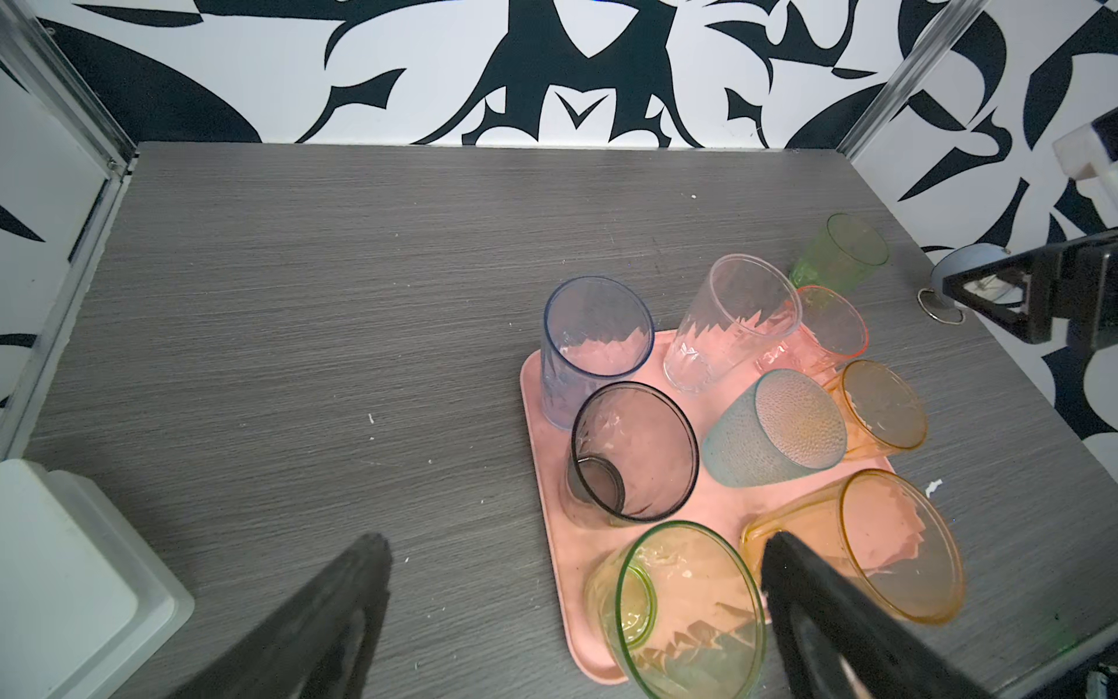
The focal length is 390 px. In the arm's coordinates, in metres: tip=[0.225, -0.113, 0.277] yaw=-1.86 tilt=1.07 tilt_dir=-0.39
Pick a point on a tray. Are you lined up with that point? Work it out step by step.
Tray: pixel (720, 505)
Where the gripper would land if it went straight down: (510, 601)
Gap right in the image ≈ 0.197 m
Gap up in the image ≈ 0.072 m
Image right, in the arm's axes = (cos(yaw), sin(yaw)) = (cos(-1.86), sin(-1.86)) = (-0.285, -0.958)
Image up, in the arm's axes = (-sin(yaw), cos(yaw)) = (0.958, -0.285)
Move = gap right · image right + gap up · image up = 0.197 · (-0.285, -0.958) + 0.072 · (0.958, -0.285) = (0.013, -0.209) m
Target = tip + move = (0.225, -0.113) + (0.013, -0.209) = (0.238, -0.322) m
Distance to move = √(0.013² + (-0.209)²) = 0.209 m
Lined up (within 0.02 m)? 0.209 ≥ 0.02, so no
